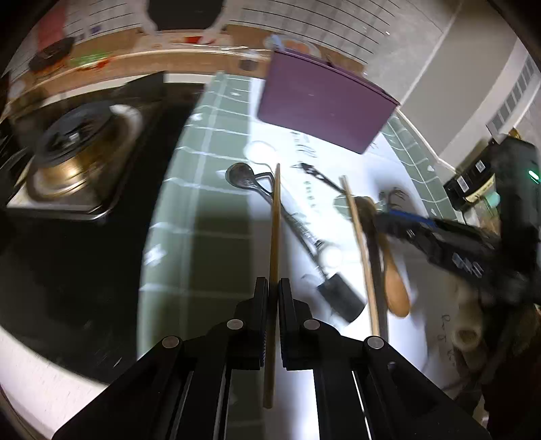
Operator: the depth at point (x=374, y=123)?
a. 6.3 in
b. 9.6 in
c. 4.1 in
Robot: b. 9.6 in
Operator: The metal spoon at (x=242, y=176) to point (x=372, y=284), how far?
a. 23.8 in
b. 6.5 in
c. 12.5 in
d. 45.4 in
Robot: b. 6.5 in
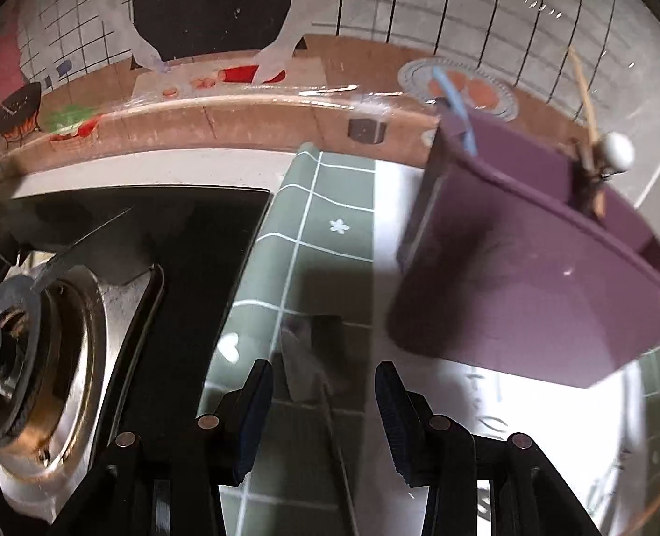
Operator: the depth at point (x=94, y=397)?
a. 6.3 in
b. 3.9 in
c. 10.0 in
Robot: b. 3.9 in
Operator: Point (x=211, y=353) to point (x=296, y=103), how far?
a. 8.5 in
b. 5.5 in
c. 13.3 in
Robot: a. 8.5 in
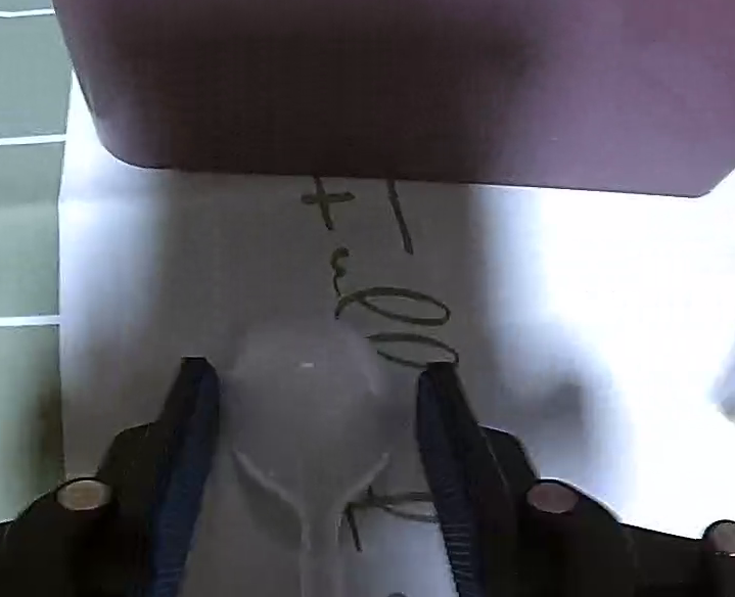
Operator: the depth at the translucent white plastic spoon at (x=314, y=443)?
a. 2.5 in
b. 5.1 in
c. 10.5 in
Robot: b. 5.1 in
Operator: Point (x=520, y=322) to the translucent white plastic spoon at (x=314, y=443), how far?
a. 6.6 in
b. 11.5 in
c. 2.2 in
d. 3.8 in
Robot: c. 2.2 in
